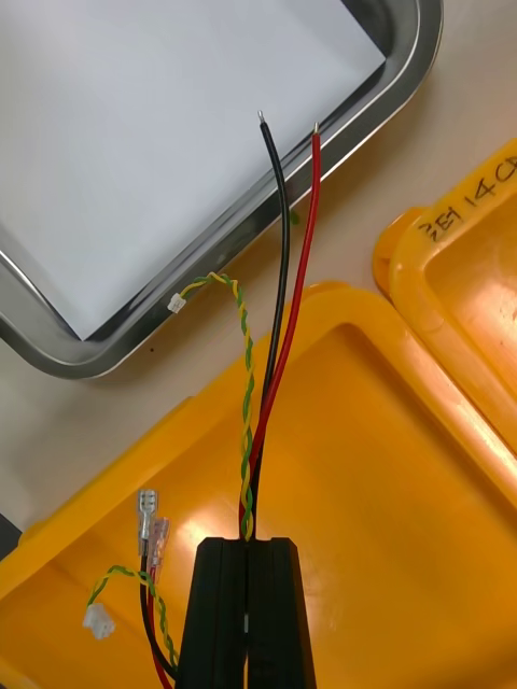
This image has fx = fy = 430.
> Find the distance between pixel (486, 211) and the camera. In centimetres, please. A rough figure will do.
Approx. 16 cm
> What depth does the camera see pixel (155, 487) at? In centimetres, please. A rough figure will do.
Approx. 28 cm
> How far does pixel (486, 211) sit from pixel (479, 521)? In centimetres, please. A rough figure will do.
Approx. 21 cm
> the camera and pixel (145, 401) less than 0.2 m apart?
No
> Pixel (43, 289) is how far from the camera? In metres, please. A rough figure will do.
Approx. 0.24 m
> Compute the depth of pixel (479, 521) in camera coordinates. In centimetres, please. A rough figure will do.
Approx. 27 cm
